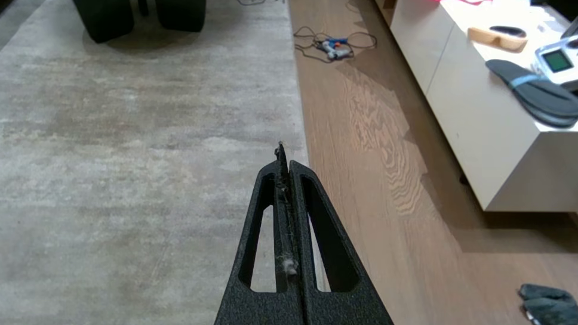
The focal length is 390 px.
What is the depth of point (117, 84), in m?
1.670
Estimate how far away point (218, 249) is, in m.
1.126
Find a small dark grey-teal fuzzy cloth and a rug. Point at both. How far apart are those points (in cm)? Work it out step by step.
Small dark grey-teal fuzzy cloth: at (551, 305), depth ~ 97.4 cm
Rug: at (57, 227), depth ~ 116.2 cm
Gap across the image ~ 135.2 cm
Depth gap = 116.2 - 97.4 = 18.8 cm
Distance = sqrt(gap across the image**2 + depth gap**2) = sqrt(135.2**2 + 18.8**2) = 136.5 cm
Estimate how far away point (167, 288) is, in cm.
103.9
